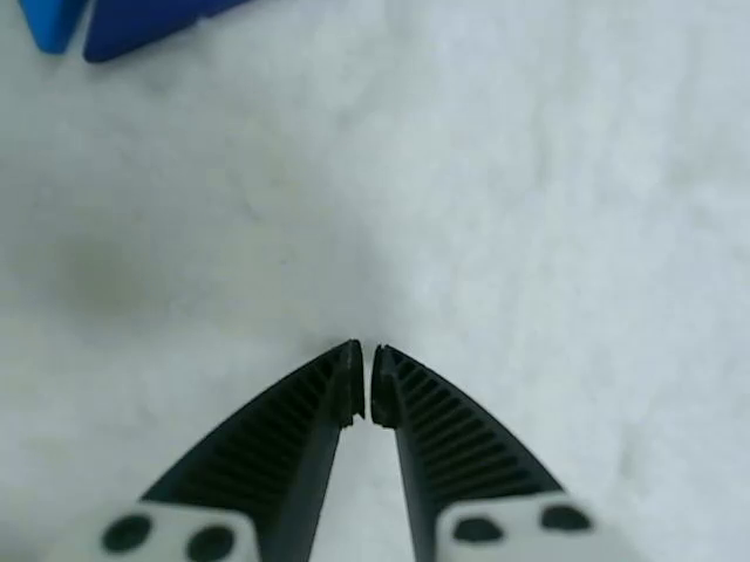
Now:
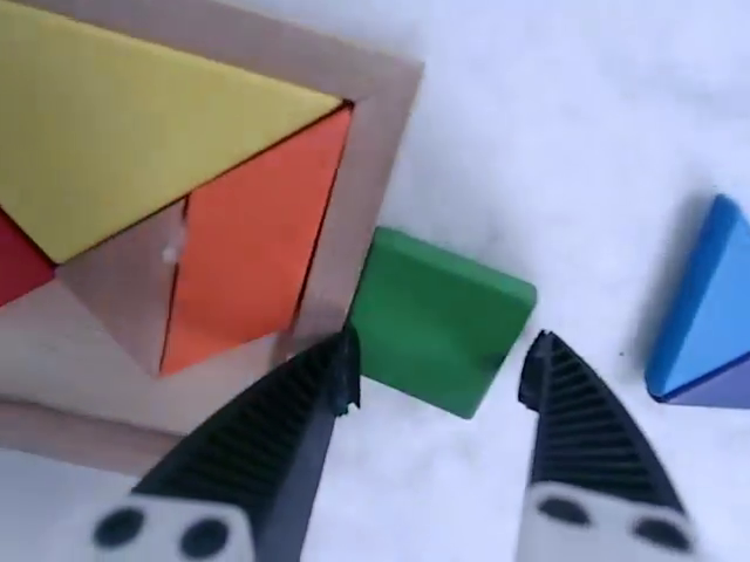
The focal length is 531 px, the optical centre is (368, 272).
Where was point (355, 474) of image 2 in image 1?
out of view
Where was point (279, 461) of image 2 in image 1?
on the gripper
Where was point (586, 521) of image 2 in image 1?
on the gripper
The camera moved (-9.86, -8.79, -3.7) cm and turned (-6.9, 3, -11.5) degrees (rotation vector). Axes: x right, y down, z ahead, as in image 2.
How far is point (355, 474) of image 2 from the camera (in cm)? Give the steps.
Same point in image 1: out of view, so can't triangulate
Estimated depth ≈ 15.6 cm
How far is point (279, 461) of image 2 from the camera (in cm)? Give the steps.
Same point in image 1: it moves with the camera, so can't triangulate
Estimated depth ≈ 8.9 cm
